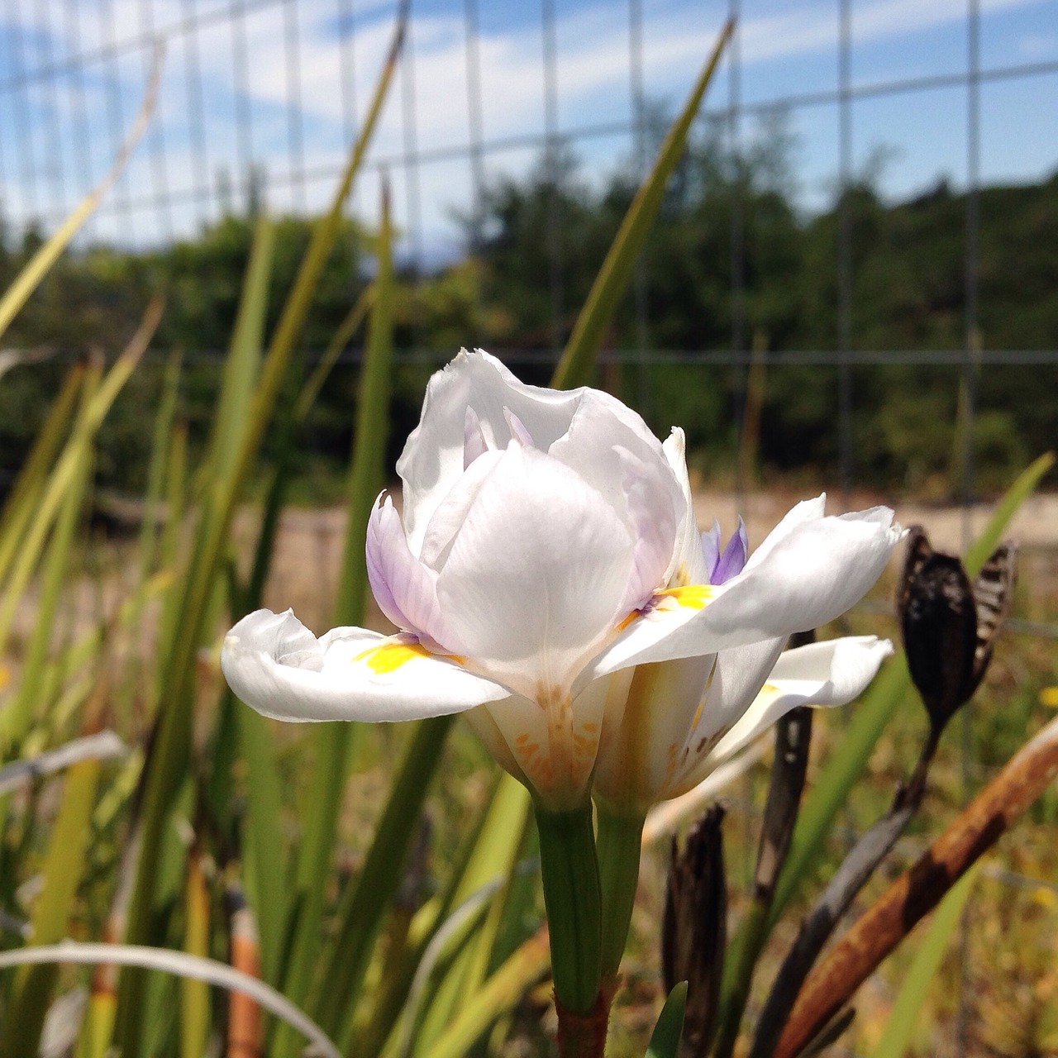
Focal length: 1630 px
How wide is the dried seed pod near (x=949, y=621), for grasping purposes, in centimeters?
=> around 1.3 centimeters
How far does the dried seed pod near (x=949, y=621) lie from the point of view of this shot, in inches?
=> around 8.0 inches
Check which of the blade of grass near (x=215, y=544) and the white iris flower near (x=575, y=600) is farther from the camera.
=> the blade of grass
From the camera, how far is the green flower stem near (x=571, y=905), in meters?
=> around 0.173 meters
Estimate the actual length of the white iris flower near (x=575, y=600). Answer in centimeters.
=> around 7.0 centimeters
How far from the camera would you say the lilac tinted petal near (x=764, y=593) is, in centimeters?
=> around 15.8 centimeters
